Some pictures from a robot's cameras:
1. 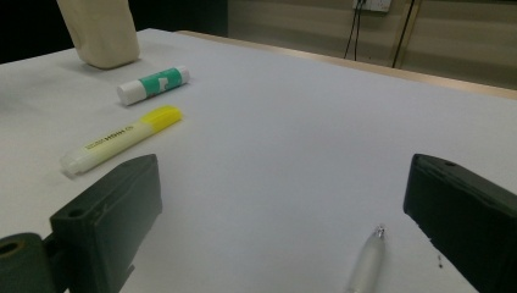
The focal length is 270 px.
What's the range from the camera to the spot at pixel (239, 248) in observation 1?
approximately 6.7 in

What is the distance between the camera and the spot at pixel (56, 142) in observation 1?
approximately 10.6 in

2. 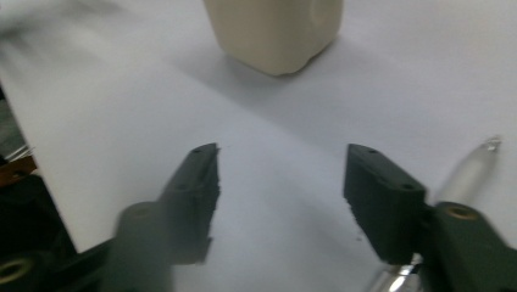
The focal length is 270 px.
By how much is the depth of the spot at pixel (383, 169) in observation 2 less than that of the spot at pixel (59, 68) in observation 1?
14.1 in

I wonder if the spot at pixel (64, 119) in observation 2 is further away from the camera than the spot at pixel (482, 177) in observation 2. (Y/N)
Y

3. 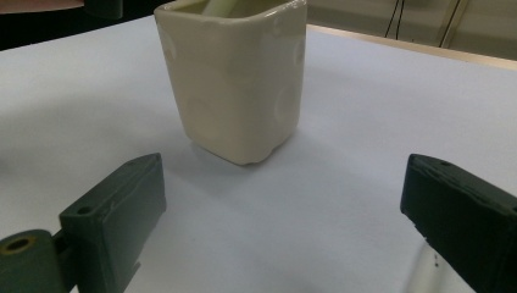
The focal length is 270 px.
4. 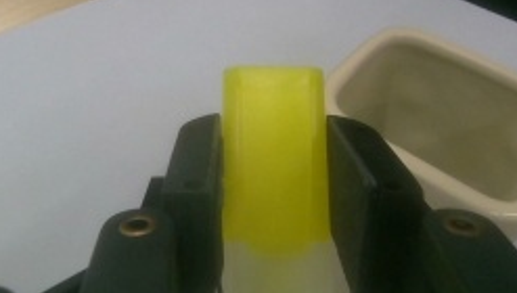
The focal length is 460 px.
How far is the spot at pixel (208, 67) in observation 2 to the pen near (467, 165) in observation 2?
approximately 7.4 in

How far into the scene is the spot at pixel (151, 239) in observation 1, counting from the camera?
approximately 6.9 in

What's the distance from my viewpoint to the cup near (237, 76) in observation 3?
approximately 6.0 in

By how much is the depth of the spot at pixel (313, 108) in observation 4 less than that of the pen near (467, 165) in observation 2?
1.9 in

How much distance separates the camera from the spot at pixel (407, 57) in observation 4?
approximately 8.1 in

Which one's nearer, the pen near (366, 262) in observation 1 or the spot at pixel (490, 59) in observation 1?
the pen near (366, 262) in observation 1

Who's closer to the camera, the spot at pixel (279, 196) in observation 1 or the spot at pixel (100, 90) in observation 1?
the spot at pixel (279, 196) in observation 1

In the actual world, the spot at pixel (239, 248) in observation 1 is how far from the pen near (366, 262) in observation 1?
approximately 3.1 in

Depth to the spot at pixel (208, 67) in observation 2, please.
approximately 8.7 in

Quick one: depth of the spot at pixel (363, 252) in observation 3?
approximately 5.9 in

